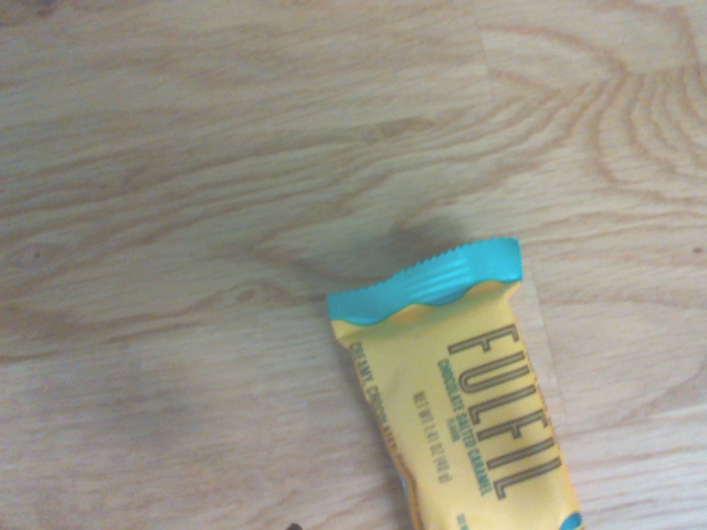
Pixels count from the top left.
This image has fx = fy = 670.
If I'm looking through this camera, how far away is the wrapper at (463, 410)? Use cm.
16.5 cm
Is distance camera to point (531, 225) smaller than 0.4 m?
yes
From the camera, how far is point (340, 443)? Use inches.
7.2 in
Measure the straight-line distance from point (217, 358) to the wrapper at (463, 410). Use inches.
2.7 in
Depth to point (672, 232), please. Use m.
0.196 m
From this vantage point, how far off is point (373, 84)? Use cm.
19.9 cm
